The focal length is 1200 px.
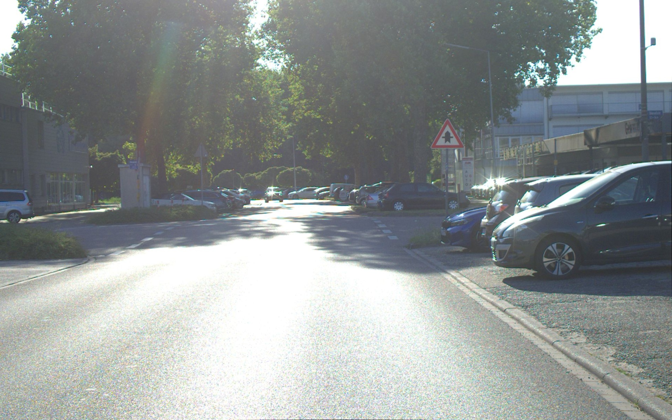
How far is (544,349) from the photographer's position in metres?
11.5

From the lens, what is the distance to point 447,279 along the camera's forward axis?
19598 mm

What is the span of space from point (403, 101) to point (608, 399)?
53069 millimetres

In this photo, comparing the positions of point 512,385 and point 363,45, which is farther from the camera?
point 363,45

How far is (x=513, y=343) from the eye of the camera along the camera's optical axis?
39.1 ft

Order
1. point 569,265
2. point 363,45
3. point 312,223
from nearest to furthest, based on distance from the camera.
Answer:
point 569,265
point 312,223
point 363,45

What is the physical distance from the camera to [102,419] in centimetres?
809

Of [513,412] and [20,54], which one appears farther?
[20,54]

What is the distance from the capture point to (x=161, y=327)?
13.3m

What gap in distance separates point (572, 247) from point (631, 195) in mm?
1141

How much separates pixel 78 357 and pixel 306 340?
89.6 inches

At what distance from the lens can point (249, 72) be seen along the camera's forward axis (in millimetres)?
71296

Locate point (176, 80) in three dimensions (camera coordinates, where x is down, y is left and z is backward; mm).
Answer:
(-7099, 8994, -68581)

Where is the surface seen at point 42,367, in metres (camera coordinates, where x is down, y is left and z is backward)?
(1.43, 2.58, -10.63)

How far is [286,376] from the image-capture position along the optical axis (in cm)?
989

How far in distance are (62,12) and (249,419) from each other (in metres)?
59.1

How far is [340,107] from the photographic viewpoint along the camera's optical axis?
72.7m

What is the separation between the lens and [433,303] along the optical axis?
15.7m

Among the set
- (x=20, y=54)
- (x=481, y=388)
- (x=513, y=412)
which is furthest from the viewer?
(x=20, y=54)

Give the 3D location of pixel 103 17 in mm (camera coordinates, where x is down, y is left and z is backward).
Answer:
(-10162, 12515, -65075)

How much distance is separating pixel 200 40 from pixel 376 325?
5764 cm

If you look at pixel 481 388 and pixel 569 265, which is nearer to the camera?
pixel 481 388

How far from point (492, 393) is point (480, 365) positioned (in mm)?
1293
